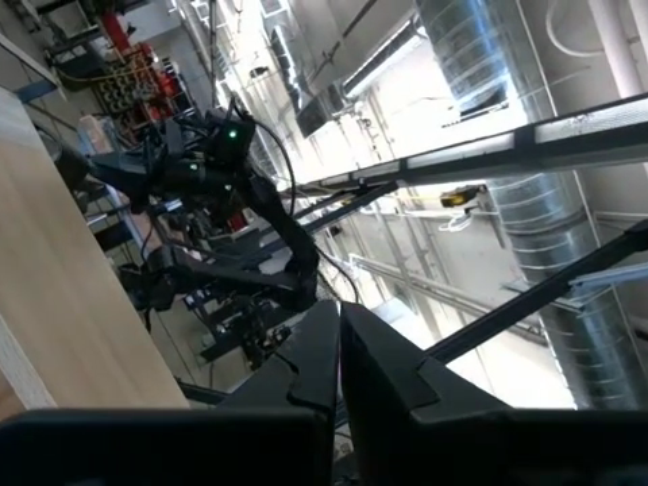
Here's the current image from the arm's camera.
If I'm looking through this camera, how far away is pixel column 605, row 319? Answer in a sentence. -> In this image, the depth of pixel column 605, row 319 is roughly 2.87 meters.
Which is the far one, pixel column 563, row 92 or pixel column 262, row 89? Answer in a sentence. -> As for pixel column 563, row 92 and pixel column 262, row 89, the farther away is pixel column 262, row 89.
pixel column 616, row 176 further than 1.5 meters from cam
(Y/N) -> Y.
Where along the depth axis is pixel column 444, row 39, counting from the camera? Answer in a sentence. -> Pixel column 444, row 39 is at a depth of 2.84 meters.
Check if pixel column 556, row 64 is closer to camera than pixel column 641, row 243. (Y/N) -> N.
What distance is there between pixel column 556, row 64 and pixel column 605, row 319? Answer in a sentence. -> Going straight from pixel column 556, row 64 to pixel column 605, row 319 covers 1.63 meters.
